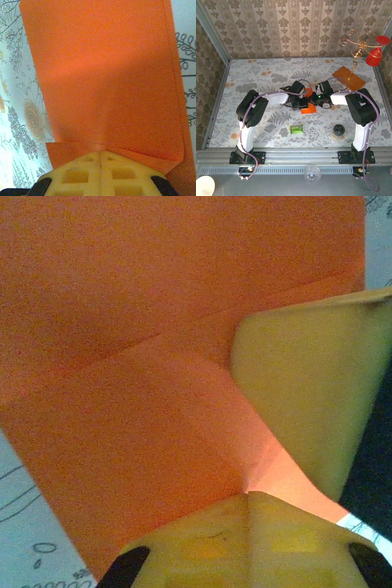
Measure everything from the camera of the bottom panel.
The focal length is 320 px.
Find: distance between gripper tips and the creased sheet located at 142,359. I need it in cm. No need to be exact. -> 5 centimeters
